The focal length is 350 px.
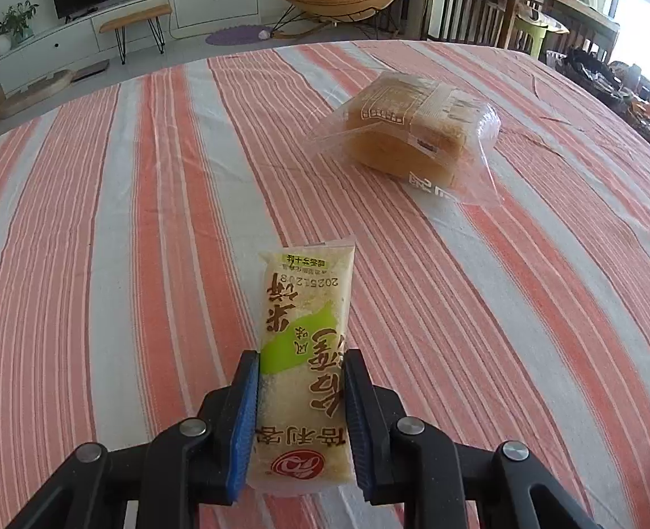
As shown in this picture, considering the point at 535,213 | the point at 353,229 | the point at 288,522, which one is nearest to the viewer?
the point at 288,522

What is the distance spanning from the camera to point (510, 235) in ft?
0.634

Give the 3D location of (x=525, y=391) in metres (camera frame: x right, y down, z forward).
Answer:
(0.093, 0.057, 0.134)

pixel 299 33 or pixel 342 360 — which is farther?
pixel 299 33

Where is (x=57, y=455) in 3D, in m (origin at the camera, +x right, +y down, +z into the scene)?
(-0.114, 0.083, 0.101)

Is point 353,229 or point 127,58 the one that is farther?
point 127,58

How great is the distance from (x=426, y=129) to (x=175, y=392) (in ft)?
0.562

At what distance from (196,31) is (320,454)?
265.6 centimetres

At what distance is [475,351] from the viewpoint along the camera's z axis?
0.481 ft

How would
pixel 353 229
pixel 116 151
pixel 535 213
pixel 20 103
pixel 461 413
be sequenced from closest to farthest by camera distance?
pixel 461 413, pixel 353 229, pixel 535 213, pixel 116 151, pixel 20 103

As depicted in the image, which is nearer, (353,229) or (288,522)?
(288,522)

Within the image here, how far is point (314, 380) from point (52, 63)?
278.4 centimetres

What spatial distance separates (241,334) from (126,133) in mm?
217

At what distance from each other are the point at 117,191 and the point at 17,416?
0.155 meters

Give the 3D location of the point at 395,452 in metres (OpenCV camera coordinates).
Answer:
(0.017, 0.042, 0.070)

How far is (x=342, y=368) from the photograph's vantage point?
10.9cm

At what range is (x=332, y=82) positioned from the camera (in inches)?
12.05

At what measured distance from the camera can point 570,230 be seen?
7.99 inches

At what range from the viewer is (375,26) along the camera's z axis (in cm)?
201.7

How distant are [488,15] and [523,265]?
1986mm

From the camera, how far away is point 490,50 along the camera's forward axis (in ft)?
1.525

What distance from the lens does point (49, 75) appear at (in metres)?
1.618

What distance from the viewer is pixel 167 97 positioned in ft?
0.940
